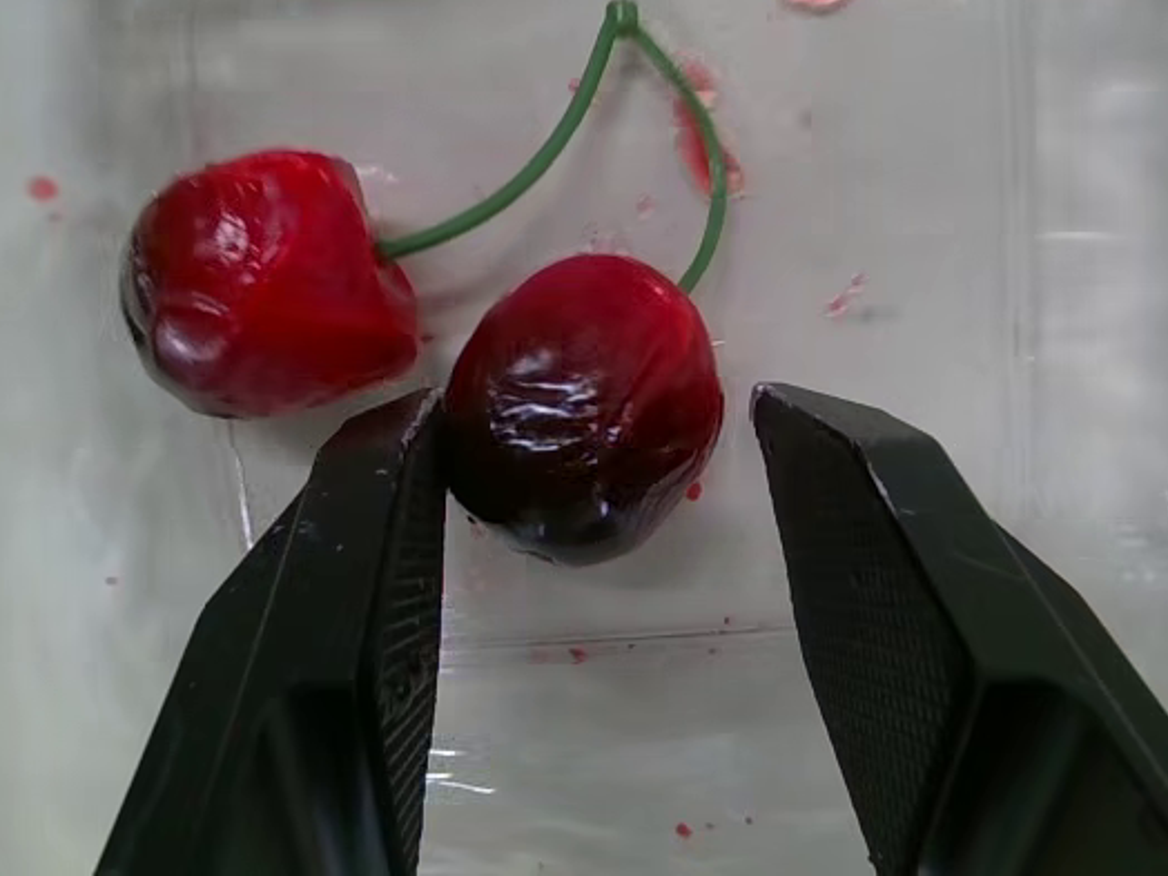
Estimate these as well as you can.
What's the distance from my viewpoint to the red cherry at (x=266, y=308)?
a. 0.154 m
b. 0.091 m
b.
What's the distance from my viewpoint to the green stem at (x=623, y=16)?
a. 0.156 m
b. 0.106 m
b.
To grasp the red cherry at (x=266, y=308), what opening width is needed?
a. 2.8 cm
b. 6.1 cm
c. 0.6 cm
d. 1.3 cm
a.
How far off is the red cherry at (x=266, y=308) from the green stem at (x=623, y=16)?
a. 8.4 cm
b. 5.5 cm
b.
